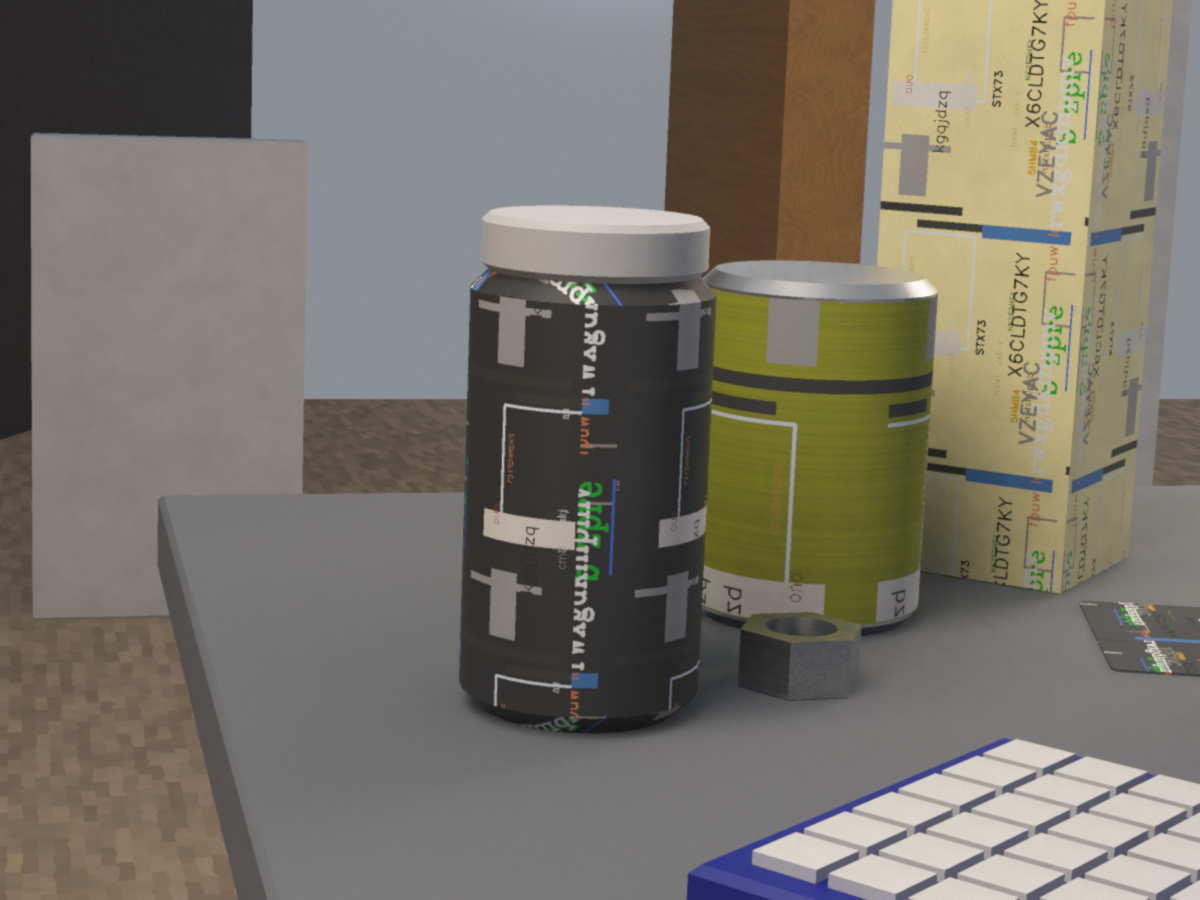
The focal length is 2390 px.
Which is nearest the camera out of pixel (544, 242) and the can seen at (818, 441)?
Pixel (544, 242).
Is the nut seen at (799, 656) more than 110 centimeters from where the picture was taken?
No.
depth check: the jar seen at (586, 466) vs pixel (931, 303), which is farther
Pixel (931, 303).
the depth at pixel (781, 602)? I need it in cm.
73.2 centimeters.
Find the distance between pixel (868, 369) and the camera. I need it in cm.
72.0 centimeters.
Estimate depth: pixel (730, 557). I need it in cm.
73.9 centimeters.
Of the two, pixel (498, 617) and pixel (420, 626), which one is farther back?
Pixel (420, 626).
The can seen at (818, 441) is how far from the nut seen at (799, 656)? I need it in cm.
8.3 centimeters.
